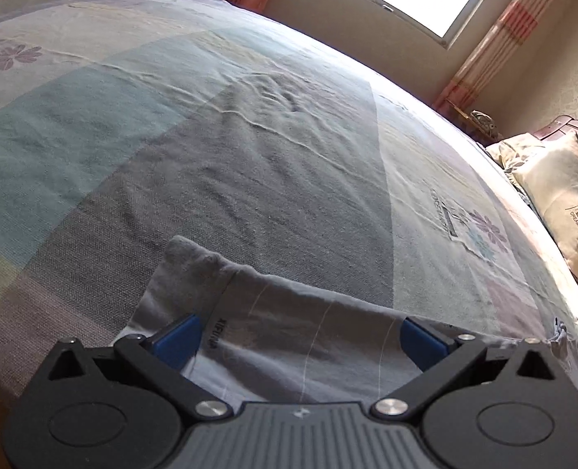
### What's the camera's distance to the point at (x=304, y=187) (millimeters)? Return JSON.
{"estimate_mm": 280}

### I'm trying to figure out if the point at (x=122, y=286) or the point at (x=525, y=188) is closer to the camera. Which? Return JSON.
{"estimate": "point at (x=122, y=286)"}

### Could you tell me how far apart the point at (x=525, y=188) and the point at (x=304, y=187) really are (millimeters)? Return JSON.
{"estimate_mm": 1323}

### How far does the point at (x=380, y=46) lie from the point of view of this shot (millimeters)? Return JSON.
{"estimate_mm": 2053}

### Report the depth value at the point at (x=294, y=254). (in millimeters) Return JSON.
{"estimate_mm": 221}

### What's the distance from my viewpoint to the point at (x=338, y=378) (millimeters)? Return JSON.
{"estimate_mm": 162}

